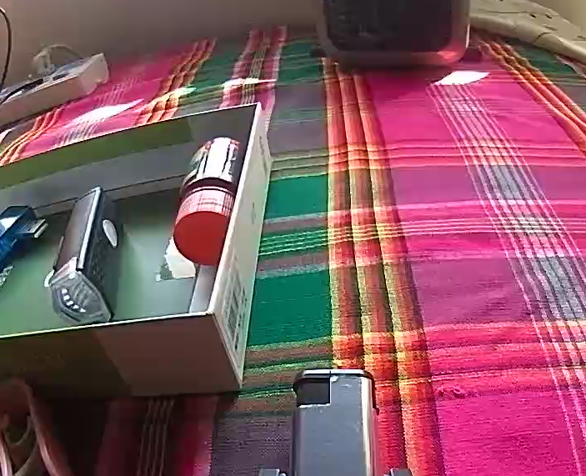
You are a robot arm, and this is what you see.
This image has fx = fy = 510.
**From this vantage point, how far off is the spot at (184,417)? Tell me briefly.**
About 152 mm.

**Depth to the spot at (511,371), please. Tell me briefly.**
Maybe 146 mm.

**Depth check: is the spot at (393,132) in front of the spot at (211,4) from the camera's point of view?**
yes

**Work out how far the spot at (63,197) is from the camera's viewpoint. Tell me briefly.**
Estimated at 279 mm.

